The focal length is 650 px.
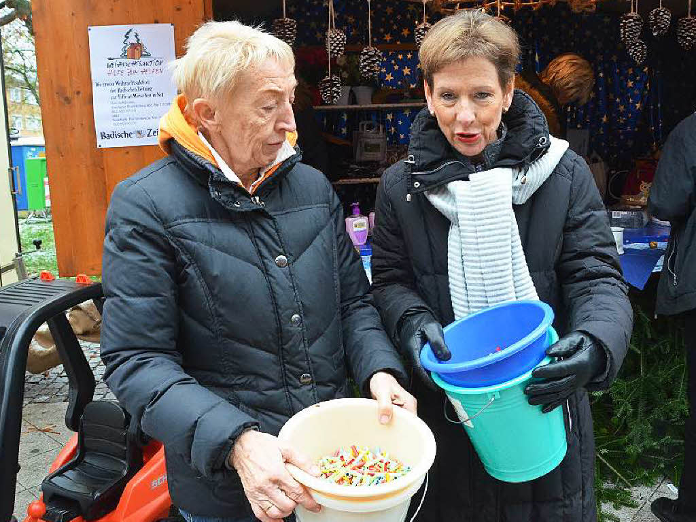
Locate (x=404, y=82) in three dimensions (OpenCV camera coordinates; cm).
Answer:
(59, -186, 679)

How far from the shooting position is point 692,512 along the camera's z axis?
10.1ft

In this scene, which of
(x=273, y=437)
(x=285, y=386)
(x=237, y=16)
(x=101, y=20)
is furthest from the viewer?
(x=237, y=16)

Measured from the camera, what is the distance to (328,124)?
21.9 feet

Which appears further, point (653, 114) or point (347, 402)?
point (653, 114)

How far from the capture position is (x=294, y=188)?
5.58 feet

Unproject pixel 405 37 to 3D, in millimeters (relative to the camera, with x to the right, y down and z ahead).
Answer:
(591, -2302, 6711)

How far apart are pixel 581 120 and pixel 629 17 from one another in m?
1.58

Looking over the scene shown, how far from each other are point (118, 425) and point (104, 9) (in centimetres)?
250

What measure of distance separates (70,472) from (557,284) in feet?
6.27

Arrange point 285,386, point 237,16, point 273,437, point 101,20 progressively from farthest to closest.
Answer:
point 237,16
point 101,20
point 285,386
point 273,437

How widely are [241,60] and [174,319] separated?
604mm

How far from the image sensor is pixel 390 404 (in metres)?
1.51

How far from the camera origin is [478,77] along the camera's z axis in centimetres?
173

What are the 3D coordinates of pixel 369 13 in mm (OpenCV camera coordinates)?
(187, -2156, 5680)

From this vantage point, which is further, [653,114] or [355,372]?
[653,114]

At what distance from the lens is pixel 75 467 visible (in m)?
2.51

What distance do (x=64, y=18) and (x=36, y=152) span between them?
1388 cm

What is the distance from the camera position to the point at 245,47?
149 centimetres

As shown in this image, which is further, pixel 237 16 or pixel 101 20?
pixel 237 16

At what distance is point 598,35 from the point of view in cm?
689

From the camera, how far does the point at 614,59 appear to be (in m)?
6.98

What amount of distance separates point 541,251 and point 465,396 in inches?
19.8
